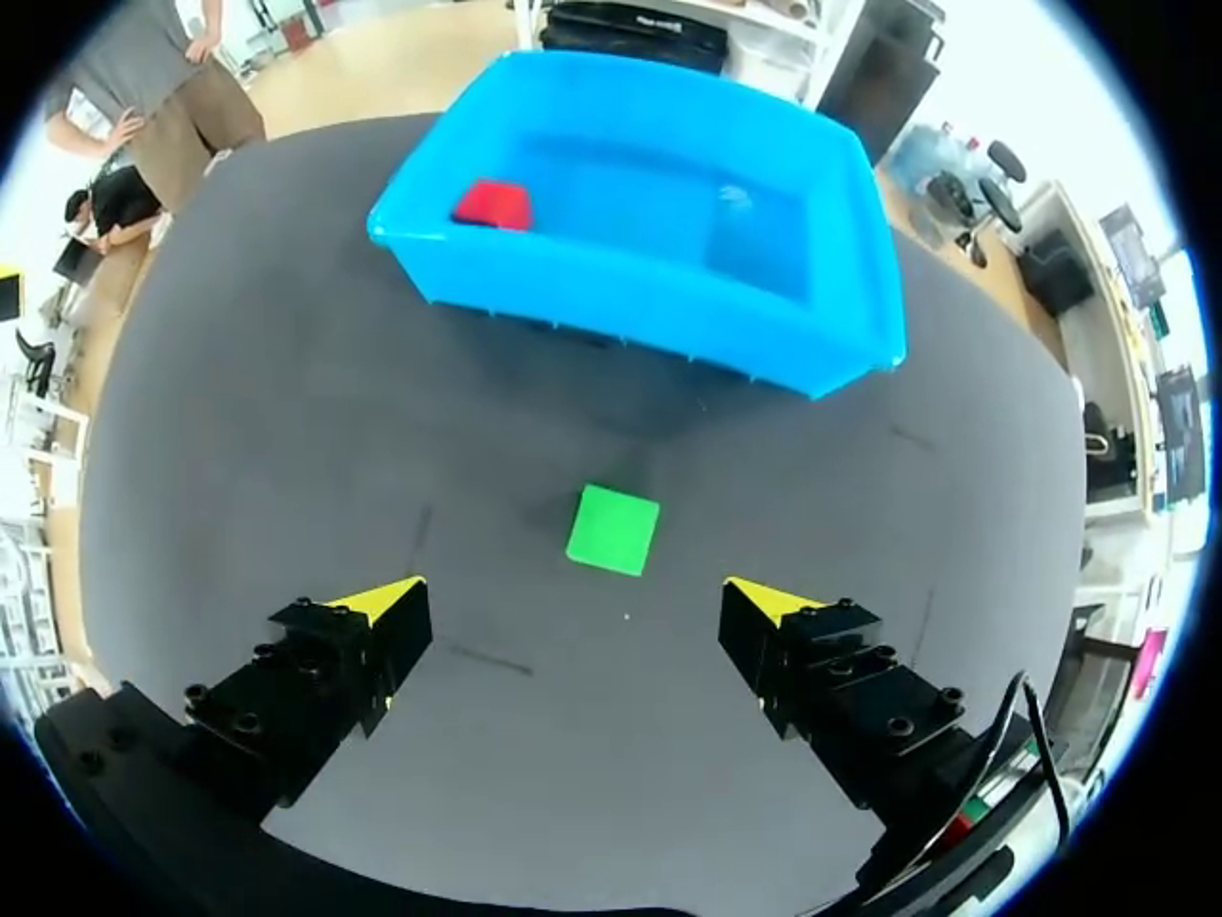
I need to know whether the green cube near (613, 526) is too wide for fingers that open to 70mm. Is it? Write 1 for yes and 0 for no. 0
To reach the green cube near (613, 526) in this image, which way should the blue plastic box near (711, 228) go vertically? Down
